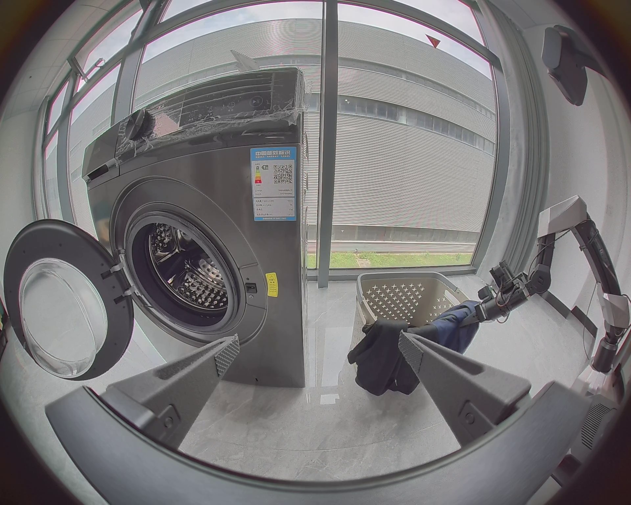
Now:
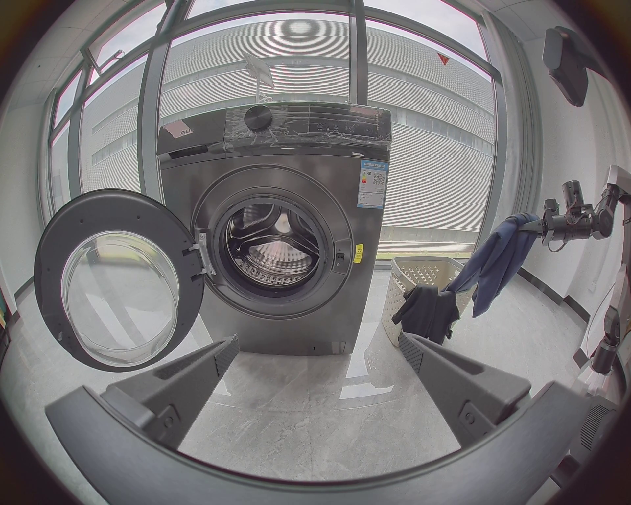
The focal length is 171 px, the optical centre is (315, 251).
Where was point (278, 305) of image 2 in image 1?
[202, 334]
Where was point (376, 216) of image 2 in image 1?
[288, 232]
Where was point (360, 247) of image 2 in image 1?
[272, 276]
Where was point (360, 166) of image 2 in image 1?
[249, 158]
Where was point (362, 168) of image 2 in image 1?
[252, 160]
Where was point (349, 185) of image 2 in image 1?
[238, 189]
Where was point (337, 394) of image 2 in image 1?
[279, 432]
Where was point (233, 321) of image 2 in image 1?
[173, 344]
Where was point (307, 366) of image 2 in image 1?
[252, 395]
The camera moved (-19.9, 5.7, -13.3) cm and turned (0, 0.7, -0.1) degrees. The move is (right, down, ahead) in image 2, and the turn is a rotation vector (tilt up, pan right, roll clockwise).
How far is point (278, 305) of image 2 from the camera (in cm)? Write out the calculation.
In image 1: (202, 334)
Lens distortion: too large to triangulate
Depth by eye ≈ 51.8 cm
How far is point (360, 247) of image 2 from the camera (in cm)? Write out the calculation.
In image 1: (272, 276)
Lens distortion: small
With the camera's turn undone = (272, 276) rotated by (0, -0.7, 0.1) degrees = (270, 276)
Shift in x = 270 - 360 = -90 px
Pixels from centre = 270 - 315 = -45 px
Depth = (focal length × move right - pixels from centre × move ahead) / shift = (171 × (-19.9) - (-45) × (-13.3)) / (-90) = (-3402.9 - 598.5) / (-90) = -4001.4 / (-90) = 44.5 cm
